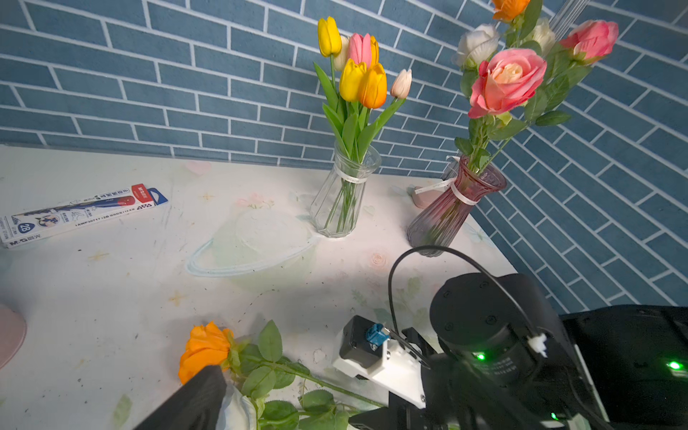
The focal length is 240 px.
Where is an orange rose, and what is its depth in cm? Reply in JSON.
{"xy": [204, 348], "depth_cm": 28.0}
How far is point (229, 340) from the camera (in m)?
0.311
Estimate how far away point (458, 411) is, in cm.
8.7
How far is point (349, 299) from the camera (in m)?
0.451
